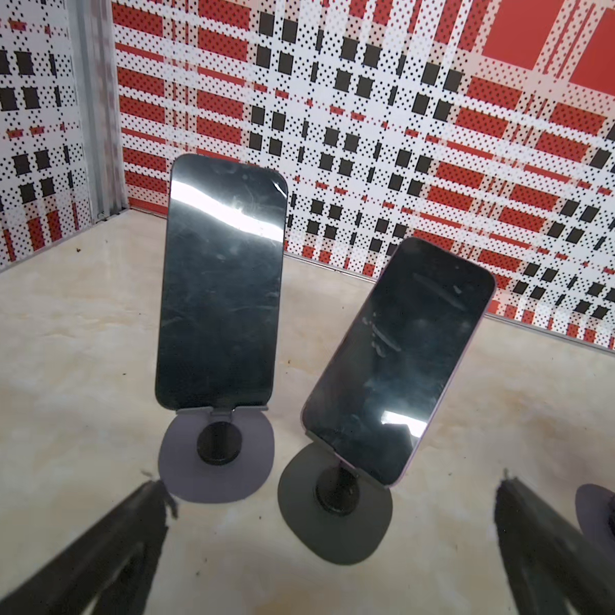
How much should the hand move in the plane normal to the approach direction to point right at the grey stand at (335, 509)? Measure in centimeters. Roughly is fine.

In the gripper's own frame, pointing the fingers straight at the grey stand at (335, 509) calls for a shift of 1 centimeter right and 14 centimeters down.

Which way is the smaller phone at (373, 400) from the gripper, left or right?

Pretty sure it's right.

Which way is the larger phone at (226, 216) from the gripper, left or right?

Pretty sure it's left.

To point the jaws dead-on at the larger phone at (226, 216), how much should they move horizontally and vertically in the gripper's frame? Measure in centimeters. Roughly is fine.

The in-plane displacement from the gripper axis to the larger phone at (226, 216) amounts to 6 centimeters left and 4 centimeters up.

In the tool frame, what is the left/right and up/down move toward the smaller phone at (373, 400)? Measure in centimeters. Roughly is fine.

To center the smaller phone at (373, 400) on the tool axis, the gripper moves 3 centimeters right and 6 centimeters down.

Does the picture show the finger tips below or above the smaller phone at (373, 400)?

The finger tips appear below the smaller phone at (373, 400) in the picture.

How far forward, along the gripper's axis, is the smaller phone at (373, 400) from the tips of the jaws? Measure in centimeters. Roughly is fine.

Looks like 11 centimeters.

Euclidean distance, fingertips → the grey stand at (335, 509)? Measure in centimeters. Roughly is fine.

The fingertips are 17 centimeters from the grey stand at (335, 509).

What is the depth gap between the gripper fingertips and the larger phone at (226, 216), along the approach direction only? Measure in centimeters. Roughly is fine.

Roughly 16 centimeters.

